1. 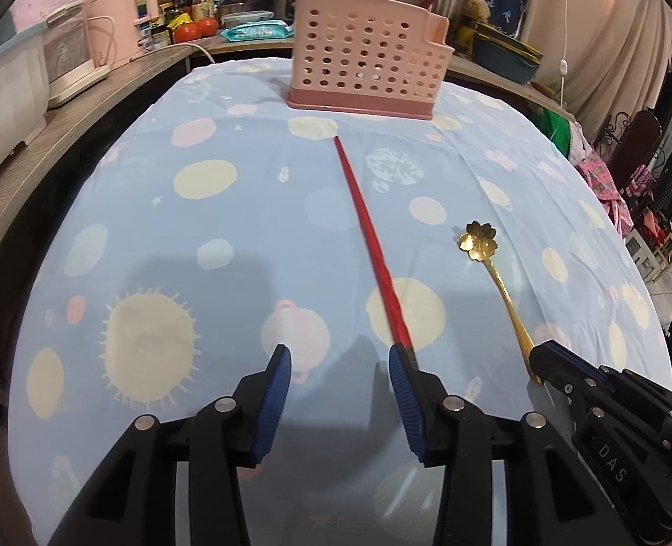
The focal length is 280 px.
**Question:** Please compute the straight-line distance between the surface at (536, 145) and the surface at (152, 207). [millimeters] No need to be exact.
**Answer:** 516

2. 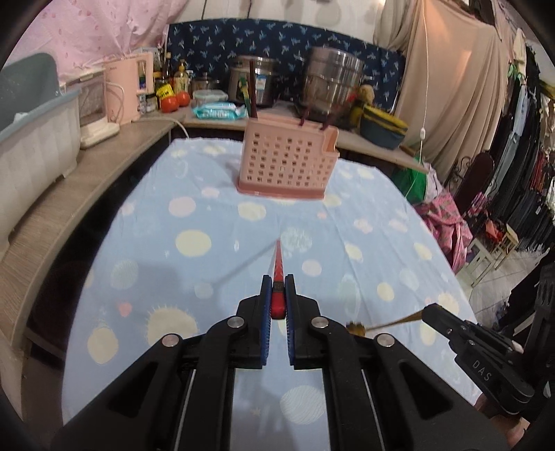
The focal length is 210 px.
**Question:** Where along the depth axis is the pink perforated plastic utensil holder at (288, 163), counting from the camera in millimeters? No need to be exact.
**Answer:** 374

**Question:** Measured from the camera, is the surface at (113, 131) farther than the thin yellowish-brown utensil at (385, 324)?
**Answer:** Yes.

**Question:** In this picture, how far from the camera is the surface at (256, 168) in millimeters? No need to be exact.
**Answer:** 374

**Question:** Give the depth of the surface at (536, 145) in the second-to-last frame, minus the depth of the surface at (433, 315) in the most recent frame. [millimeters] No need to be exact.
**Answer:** 197

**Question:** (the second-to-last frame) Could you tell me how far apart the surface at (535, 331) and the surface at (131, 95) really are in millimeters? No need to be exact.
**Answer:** 552

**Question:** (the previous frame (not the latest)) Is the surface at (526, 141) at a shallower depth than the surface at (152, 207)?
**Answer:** No.

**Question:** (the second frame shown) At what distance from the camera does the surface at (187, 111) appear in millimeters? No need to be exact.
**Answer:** 740

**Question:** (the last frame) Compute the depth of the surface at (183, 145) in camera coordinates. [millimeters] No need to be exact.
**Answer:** 513

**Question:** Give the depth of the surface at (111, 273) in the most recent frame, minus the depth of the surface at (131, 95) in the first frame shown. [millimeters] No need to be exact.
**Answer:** -59

